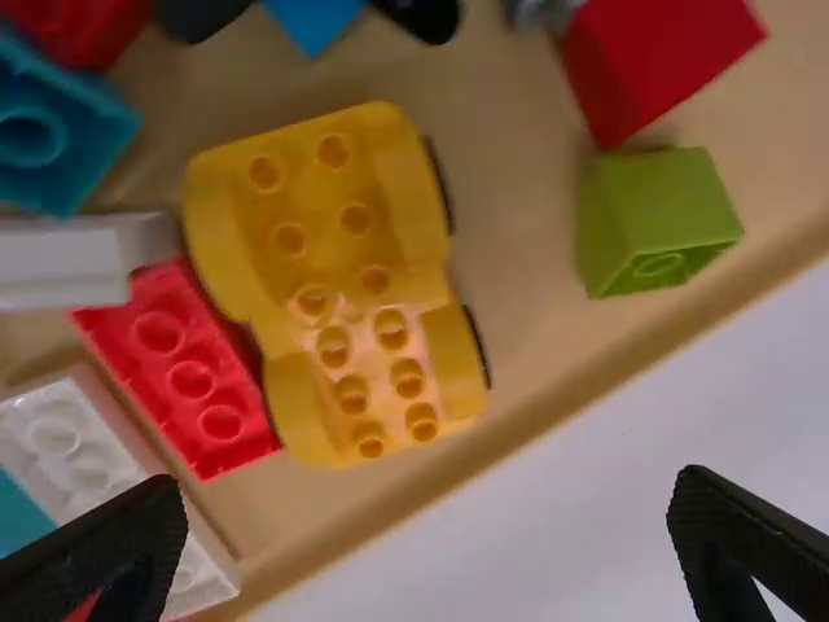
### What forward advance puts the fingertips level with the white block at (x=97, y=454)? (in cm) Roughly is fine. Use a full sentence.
In the gripper's forward direction, the gap from the tips to the white block at (x=97, y=454) measures 4 centimeters.

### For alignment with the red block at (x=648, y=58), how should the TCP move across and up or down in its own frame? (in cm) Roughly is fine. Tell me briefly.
Move 5 centimeters to the right and 7 centimeters up.

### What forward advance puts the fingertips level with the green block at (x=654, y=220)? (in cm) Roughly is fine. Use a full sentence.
In the gripper's forward direction, the gap from the tips to the green block at (x=654, y=220) measures 6 centimeters.

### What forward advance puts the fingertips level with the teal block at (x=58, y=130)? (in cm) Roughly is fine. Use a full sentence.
In the gripper's forward direction, the gap from the tips to the teal block at (x=58, y=130) measures 4 centimeters.

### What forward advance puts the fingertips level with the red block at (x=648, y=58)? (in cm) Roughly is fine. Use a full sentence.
In the gripper's forward direction, the gap from the tips to the red block at (x=648, y=58) measures 6 centimeters.

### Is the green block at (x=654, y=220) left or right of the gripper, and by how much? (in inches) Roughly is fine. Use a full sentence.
The lateral shift required before the jaws line up with the green block at (x=654, y=220) is 2 inches to the right.

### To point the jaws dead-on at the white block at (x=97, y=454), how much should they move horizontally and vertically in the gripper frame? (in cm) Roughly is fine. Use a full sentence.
It's 10 centimeters to the left and 3 centimeters down in the gripper's frame.

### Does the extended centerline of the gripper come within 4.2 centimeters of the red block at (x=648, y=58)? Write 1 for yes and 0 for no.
0

